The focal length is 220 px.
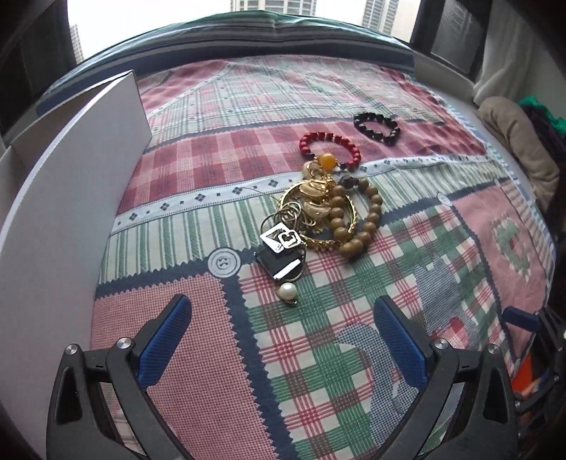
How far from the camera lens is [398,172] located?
21.1 centimetres

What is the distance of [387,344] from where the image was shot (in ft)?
0.281

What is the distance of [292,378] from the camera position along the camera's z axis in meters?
0.115

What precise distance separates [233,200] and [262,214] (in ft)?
0.095

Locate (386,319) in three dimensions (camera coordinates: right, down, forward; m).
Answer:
(0.050, 0.041, 0.091)

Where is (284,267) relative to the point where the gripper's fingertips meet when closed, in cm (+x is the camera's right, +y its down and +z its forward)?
(0.3, -1.3, 1.5)

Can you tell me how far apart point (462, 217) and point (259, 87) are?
0.358m

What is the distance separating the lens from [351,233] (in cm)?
16.5

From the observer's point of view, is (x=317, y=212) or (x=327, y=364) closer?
(x=327, y=364)

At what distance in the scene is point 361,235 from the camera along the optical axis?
0.531ft

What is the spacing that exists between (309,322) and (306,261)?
0.145 feet

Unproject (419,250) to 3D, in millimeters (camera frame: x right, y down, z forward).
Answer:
(123, 14, 167)

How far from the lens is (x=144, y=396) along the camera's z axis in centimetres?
4.1

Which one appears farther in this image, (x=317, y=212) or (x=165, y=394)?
(x=317, y=212)

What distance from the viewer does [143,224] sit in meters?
0.161

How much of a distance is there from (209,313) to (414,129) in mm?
373

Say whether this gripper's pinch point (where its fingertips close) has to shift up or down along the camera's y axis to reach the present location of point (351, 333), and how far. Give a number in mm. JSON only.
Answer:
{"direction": "down", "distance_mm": 32}

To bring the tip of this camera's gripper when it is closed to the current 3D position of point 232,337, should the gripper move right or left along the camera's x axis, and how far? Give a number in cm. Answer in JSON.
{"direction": "left", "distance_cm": 3.0}

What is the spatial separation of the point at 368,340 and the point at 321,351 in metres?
0.034

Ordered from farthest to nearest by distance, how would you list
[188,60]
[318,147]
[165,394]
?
[188,60]
[318,147]
[165,394]

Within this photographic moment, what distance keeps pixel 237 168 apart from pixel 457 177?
299mm

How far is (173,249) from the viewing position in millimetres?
152

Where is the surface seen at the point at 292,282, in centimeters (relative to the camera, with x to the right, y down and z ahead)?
(0.7, 3.4, 14.8)

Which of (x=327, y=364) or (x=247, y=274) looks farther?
(x=247, y=274)

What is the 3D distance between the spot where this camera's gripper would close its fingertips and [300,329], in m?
0.030

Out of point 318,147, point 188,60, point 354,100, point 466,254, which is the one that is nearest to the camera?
point 466,254

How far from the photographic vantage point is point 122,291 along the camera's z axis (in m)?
0.129
